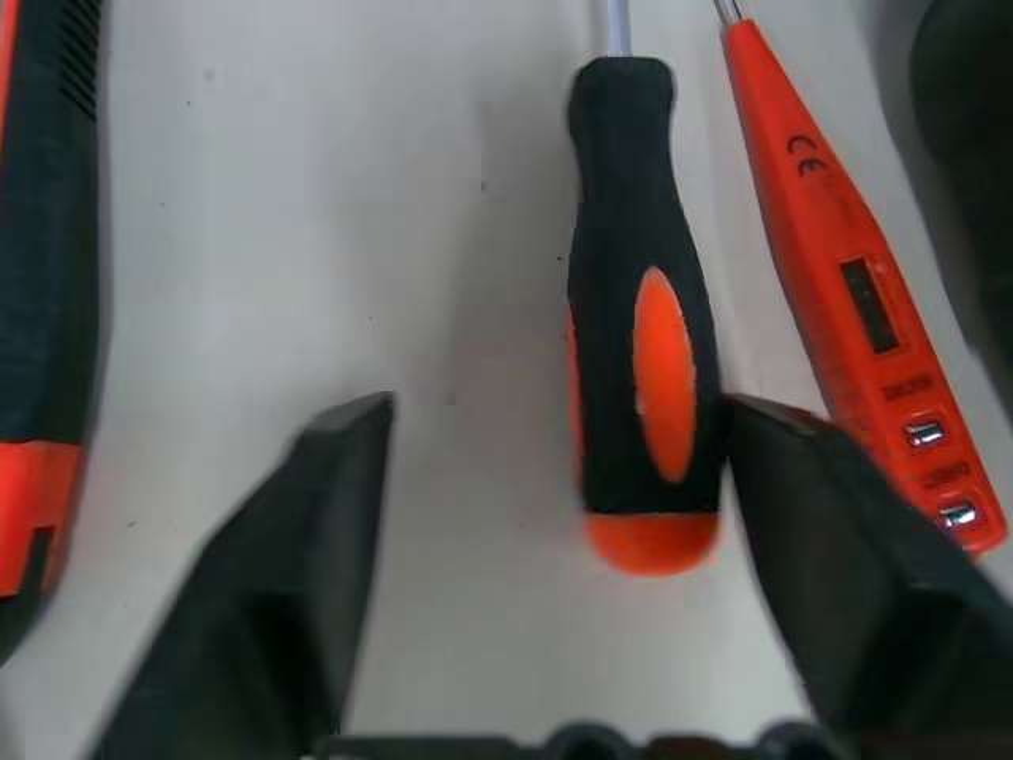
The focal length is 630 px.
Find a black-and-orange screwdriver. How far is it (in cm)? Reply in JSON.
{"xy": [635, 349], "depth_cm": 9.0}
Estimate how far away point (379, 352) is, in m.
0.11
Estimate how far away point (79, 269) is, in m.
0.10
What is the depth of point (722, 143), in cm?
12.6
